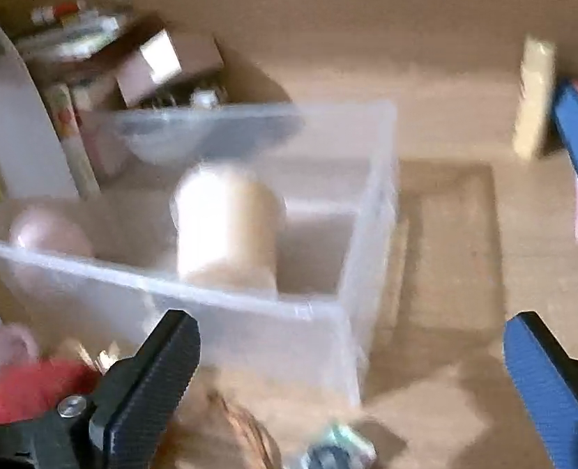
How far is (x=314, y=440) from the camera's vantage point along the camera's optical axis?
0.580 feet

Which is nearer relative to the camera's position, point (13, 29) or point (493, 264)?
point (493, 264)

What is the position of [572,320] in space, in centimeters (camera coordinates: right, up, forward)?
(15.7, -5.2, 20.1)

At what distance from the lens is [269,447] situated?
0.188 metres

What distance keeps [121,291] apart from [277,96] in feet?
0.871

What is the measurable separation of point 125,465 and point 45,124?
354mm

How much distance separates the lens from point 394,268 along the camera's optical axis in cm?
26.0

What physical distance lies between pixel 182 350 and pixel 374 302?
13.8 centimetres

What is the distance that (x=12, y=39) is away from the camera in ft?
1.205

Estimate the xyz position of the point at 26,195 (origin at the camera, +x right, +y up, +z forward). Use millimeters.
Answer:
(-292, 37, 409)

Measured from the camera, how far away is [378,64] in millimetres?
349

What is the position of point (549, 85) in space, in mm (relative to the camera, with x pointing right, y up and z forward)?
(192, 111, 264)

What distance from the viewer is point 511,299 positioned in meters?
0.223

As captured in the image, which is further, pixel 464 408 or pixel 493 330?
pixel 493 330

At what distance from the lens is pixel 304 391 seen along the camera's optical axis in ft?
0.681

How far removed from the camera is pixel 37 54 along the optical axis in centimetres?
31.1

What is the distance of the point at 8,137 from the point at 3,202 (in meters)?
0.148

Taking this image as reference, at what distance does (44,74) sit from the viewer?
0.316 meters

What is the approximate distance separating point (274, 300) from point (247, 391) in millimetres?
81

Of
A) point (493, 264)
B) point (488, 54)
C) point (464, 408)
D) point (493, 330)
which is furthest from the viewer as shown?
point (488, 54)

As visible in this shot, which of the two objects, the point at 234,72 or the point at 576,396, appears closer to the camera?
the point at 576,396

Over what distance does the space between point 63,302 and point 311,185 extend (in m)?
0.191

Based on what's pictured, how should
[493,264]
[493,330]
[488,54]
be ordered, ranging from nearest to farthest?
[493,330], [493,264], [488,54]
